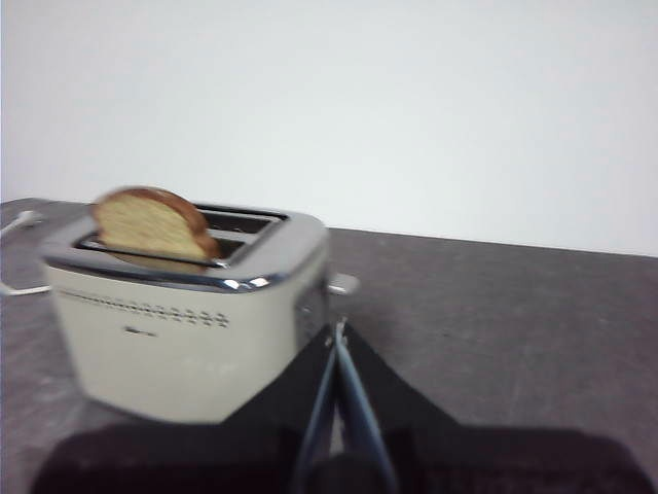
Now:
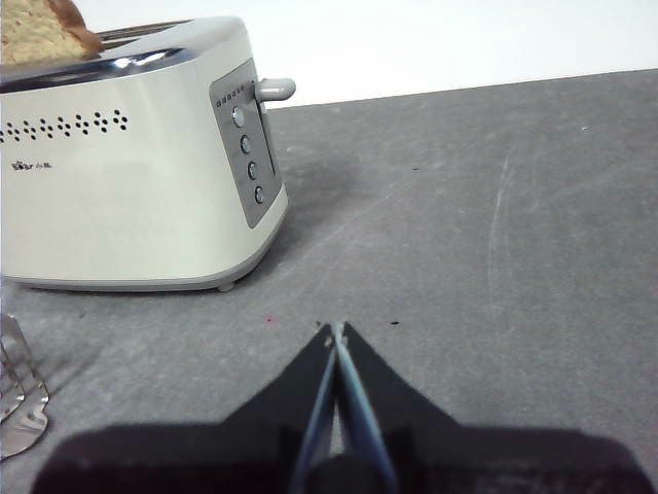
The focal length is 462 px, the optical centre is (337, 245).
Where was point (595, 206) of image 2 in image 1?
[600, 422]
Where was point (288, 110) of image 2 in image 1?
[340, 233]
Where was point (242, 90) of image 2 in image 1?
[315, 288]
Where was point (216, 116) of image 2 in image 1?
[293, 318]
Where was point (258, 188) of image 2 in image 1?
hidden
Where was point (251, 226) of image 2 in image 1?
hidden
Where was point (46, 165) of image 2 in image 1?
[152, 334]
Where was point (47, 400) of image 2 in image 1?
out of view
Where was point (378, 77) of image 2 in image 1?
[423, 219]
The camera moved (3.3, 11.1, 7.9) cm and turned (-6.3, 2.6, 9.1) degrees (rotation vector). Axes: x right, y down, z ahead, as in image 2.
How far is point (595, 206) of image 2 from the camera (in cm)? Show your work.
Same point in image 1: (600, 422)
Lens distortion: small
Corrected for the turn = (600, 422) rotated by (6.3, -2.6, -9.1) degrees = (585, 323)
Disparity in y = 323 - 206 = 117 px
Pixels from centre = 323 - 245 = 78 px
Depth = (focal length * move down - pixels from centre * move ahead) / disparity = (462 * 11.1 - 78 * 7.9) / 117 = (5128.2 - 616.2) / 117 = 4512 / 117 = 38.6 cm
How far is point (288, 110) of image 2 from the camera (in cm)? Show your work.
Same point in image 1: (340, 233)
Lens distortion: small
Corrected for the turn = (340, 233) rotated by (6.3, -2.6, -9.1) degrees = (313, 183)
Disparity in y = 183 - 110 = 73 px
Pixels from centre = 183 - 245 = -62 px
Depth = (focal length * move down - pixels from centre * move ahead) / disparity = (462 * 11.1 - (-62) * 7.9) / 73 = (5128.2 - (-489.8)) / 73 = 5618 / 73 = 77.0 cm
